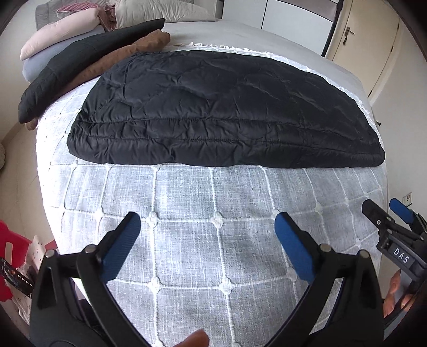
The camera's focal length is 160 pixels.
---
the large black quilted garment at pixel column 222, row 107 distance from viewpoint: 17 cm
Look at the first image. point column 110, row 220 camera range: 15 cm
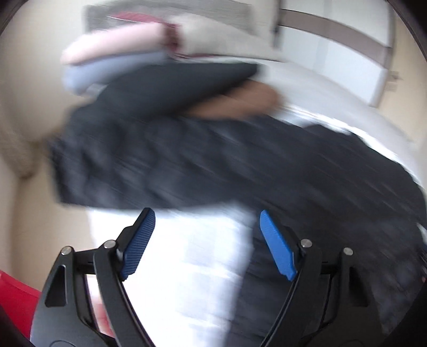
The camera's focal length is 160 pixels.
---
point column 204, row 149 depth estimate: 26 cm
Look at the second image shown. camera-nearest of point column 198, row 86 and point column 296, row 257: point column 296, row 257
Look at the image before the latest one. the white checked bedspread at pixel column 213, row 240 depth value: 15 cm
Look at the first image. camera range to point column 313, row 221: 17 cm
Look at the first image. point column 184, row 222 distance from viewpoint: 16 cm
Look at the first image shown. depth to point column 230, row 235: 15 cm
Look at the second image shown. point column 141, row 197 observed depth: 22 cm
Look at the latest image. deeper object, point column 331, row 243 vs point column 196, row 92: point column 196, row 92
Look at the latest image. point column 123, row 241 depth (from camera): 7 cm
